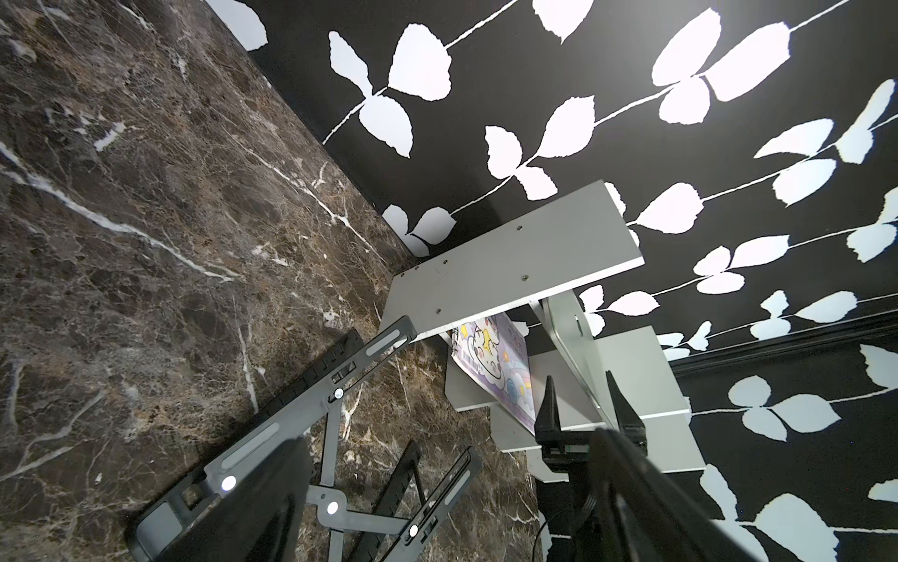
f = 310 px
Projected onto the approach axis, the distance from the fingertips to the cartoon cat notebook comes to 34.7 centimeters.
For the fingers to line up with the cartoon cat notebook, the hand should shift 7.6 centimeters to the right.
